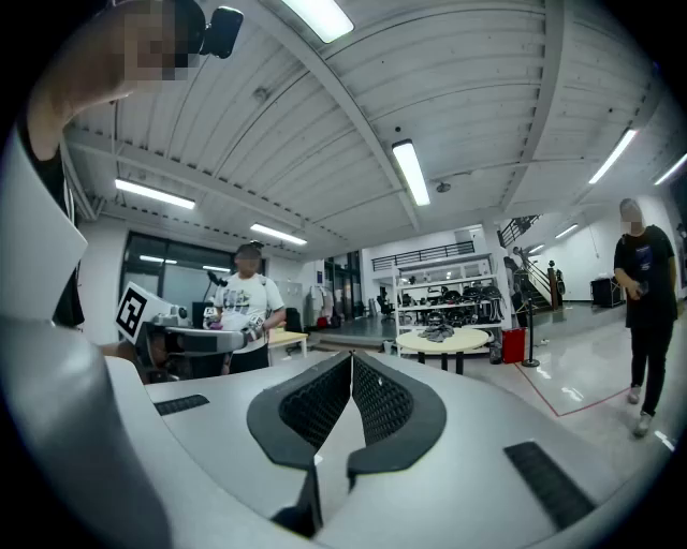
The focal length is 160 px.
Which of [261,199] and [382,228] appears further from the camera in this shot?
[382,228]

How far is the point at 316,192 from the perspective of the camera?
7.579 ft

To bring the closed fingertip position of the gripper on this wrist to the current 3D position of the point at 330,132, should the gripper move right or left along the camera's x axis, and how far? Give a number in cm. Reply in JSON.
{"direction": "left", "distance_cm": 21.6}

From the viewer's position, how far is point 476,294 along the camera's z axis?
2355 millimetres

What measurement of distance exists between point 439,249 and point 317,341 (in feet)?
22.69

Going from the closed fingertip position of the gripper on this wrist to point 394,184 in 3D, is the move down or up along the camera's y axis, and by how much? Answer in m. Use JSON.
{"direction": "up", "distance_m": 1.216}

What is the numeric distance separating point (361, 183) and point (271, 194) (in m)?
1.38

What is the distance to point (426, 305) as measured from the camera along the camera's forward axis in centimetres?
275.9

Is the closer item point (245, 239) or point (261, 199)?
point (261, 199)

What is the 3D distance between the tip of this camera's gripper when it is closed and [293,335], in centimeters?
248.2

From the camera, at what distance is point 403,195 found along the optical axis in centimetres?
218.6

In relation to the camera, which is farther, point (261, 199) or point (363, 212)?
point (363, 212)

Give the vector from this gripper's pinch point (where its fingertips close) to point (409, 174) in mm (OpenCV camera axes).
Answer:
(631, -1134, 1448)

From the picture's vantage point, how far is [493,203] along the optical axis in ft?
8.25

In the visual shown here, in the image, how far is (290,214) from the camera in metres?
2.76

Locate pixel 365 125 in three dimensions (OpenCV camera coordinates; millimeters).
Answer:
(117, -1294, 1131)

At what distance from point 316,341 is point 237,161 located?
4.44 meters

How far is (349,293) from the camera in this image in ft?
23.51

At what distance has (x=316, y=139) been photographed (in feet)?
4.62

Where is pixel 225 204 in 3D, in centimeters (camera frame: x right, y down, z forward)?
(-217.9, -119.8, 227.0)

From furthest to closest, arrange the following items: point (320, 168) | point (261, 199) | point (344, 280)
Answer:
point (344, 280) → point (261, 199) → point (320, 168)

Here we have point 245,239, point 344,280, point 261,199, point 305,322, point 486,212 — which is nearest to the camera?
point 261,199

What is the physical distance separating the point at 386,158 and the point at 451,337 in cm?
201.6

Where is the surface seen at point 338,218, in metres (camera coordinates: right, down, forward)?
(-0.269, -1.113, 3.163)

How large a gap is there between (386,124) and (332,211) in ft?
5.93

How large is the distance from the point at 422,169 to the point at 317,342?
4.59 metres

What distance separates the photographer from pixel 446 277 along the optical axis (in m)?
7.66
